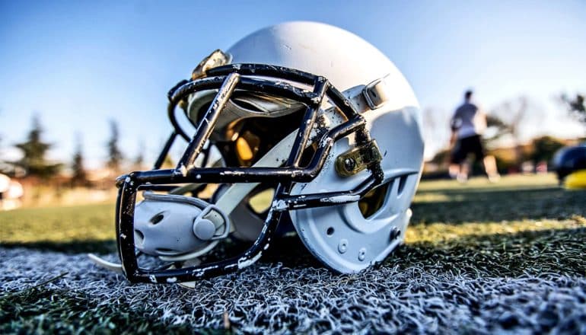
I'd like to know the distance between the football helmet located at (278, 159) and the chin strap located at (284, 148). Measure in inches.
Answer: 0.4 in
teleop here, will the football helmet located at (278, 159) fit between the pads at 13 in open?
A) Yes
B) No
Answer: A
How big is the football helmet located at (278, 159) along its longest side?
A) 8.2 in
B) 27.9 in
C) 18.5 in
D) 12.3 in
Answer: D
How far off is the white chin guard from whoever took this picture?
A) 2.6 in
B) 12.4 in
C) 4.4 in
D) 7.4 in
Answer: B
